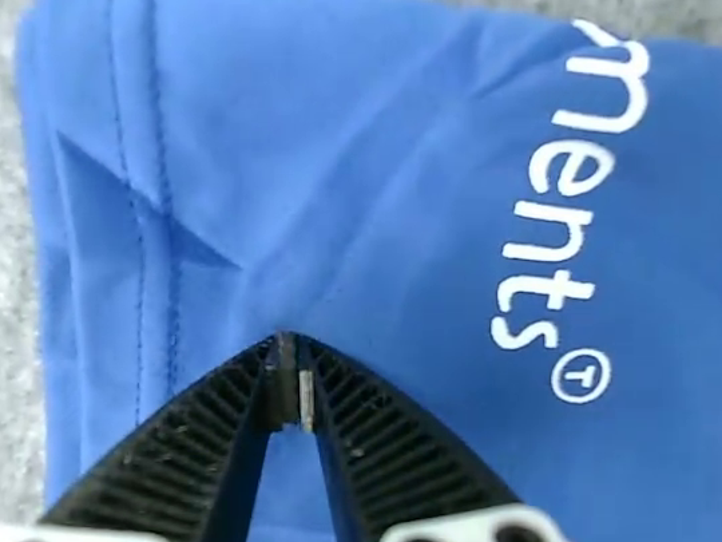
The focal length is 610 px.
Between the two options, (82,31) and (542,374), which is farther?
(542,374)

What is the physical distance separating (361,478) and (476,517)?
1.8 centimetres

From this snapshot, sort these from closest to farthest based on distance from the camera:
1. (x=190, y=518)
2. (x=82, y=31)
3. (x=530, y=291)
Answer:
1. (x=190, y=518)
2. (x=82, y=31)
3. (x=530, y=291)

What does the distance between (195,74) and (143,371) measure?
2.30 inches

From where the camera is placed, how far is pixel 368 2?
0.348 feet

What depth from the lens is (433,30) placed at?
0.108m

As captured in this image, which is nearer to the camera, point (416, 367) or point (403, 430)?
point (403, 430)

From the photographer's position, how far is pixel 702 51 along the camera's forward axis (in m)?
0.112

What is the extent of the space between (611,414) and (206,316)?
9.0cm

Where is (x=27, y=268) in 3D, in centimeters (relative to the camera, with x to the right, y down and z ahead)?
(-6.6, 0.0, 11.6)

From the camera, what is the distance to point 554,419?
138 millimetres

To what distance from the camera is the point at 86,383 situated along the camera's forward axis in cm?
11.9

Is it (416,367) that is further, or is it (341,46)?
(416,367)

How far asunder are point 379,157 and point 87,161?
54mm

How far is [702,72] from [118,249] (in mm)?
111

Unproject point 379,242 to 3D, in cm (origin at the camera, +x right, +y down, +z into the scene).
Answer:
(0.4, -0.6, 12.2)

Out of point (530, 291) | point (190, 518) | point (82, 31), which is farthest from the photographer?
point (530, 291)

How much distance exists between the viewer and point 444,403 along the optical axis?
5.30 inches

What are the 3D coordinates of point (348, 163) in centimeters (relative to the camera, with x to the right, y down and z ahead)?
(-0.2, -2.1, 11.6)

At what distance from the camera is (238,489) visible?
0.322 ft

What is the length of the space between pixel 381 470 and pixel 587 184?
6.9cm

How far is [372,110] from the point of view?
11.3 centimetres

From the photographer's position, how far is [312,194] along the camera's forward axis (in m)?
0.117
